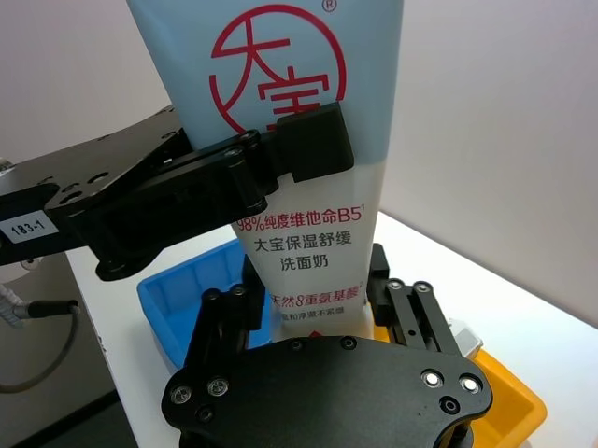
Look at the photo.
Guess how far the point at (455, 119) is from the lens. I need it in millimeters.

505 millimeters.

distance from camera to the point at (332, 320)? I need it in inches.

6 inches.

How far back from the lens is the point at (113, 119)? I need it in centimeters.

80 centimeters.

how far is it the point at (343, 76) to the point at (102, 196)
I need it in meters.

0.07 meters.

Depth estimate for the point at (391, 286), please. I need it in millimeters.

158 millimeters.

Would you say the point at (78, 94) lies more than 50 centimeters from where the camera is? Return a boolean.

True

